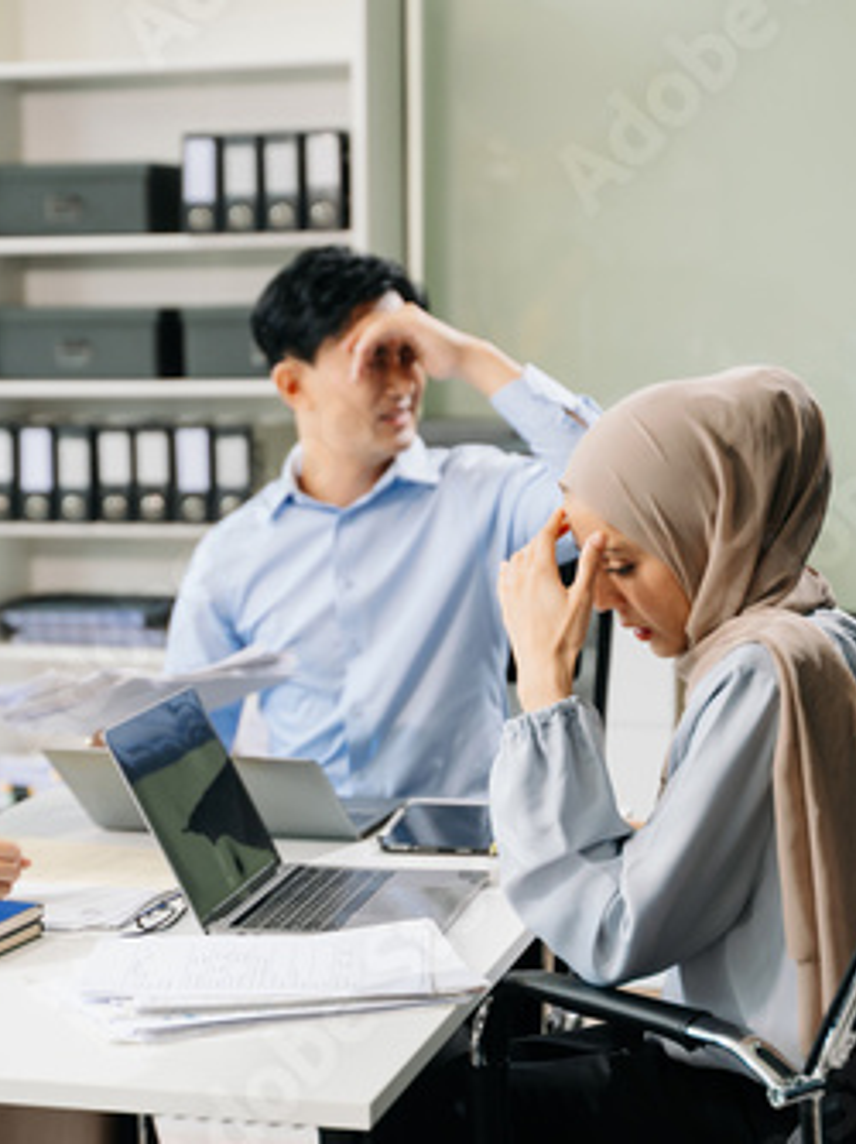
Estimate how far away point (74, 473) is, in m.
4.449
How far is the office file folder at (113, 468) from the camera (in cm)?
443.0
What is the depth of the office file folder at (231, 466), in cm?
437.1
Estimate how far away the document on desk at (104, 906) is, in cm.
212.1
